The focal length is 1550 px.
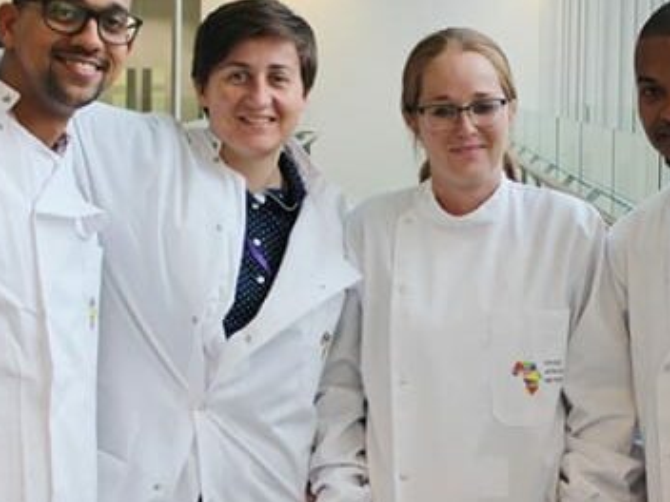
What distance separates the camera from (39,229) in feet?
7.49

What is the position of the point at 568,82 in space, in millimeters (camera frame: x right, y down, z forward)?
(2212, -1600, 14653)

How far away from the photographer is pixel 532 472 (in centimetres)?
266

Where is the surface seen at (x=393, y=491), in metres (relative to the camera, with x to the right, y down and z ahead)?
(0.10, 0.42, 2.69)

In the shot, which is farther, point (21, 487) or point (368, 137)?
point (368, 137)

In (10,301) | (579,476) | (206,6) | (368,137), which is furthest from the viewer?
(368,137)

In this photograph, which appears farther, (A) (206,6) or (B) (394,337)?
(A) (206,6)

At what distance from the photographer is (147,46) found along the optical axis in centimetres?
822

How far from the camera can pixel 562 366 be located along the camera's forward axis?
8.74ft

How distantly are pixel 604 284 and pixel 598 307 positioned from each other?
0.15ft

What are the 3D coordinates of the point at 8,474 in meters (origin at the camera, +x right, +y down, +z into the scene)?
(-0.46, 0.32, 2.23)

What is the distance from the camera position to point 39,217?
2293 millimetres

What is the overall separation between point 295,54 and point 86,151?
401 millimetres

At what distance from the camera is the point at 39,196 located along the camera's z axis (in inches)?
90.8

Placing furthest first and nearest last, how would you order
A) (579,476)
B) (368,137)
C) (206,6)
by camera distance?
(368,137)
(206,6)
(579,476)

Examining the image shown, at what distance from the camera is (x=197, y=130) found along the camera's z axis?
9.29 feet

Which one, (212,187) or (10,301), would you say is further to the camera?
(212,187)

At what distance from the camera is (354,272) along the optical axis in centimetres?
274

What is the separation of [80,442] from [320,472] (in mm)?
529

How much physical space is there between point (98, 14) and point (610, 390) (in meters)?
1.06

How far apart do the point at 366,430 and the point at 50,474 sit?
693 mm

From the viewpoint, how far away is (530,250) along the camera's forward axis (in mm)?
2732

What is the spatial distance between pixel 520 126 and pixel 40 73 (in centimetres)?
1629
